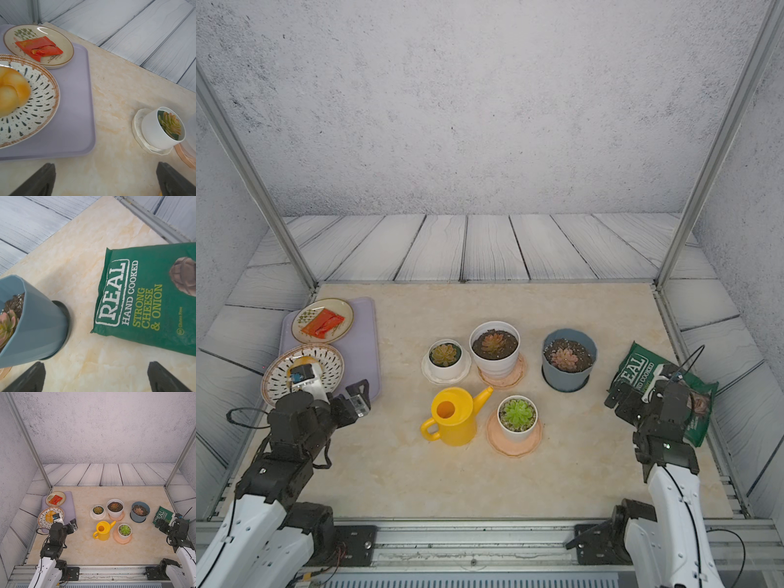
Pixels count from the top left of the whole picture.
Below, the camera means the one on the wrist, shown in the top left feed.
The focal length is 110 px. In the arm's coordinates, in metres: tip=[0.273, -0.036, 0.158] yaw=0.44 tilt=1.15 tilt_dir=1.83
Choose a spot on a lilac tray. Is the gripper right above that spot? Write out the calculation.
Lilac tray: pixel (75, 118)
Spot straight below the gripper: (74, 180)
Error right in the image ≈ -0.016 m
Error up in the image ≈ 0.117 m
Image right, in the arm's axes = (cos(yaw), sin(yaw)) = (cos(0.44), sin(0.44)) = (0.905, 0.426)
Image up, in the arm's axes = (-sin(yaw), cos(yaw)) = (-0.426, 0.905)
Move = error right × image right + error up × image up = -0.016 × (0.905, 0.426) + 0.117 × (-0.426, 0.905) = (-0.064, 0.099) m
Goal = tip + move = (0.273, -0.036) + (-0.064, 0.099) = (0.209, 0.063) m
Length of the move = √((-0.064)² + 0.099²) = 0.118 m
Lined up (within 0.02 m)? 0.118 ≥ 0.02, so no
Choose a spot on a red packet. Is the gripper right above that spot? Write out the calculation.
Red packet: pixel (38, 47)
Spot straight below the gripper: (74, 180)
Error right in the image ≈ -0.153 m
Error up in the image ≈ 0.303 m
Image right, in the arm's axes = (cos(yaw), sin(yaw)) = (cos(0.44), sin(0.44)) = (0.905, 0.426)
Image up, in the arm's axes = (-sin(yaw), cos(yaw)) = (-0.426, 0.905)
Move = error right × image right + error up × image up = -0.153 × (0.905, 0.426) + 0.303 × (-0.426, 0.905) = (-0.268, 0.209) m
Goal = tip + move = (0.273, -0.036) + (-0.268, 0.209) = (0.005, 0.173) m
Length of the move = √((-0.268)² + 0.209²) = 0.340 m
Lined up (within 0.02 m)? 0.340 ≥ 0.02, so no
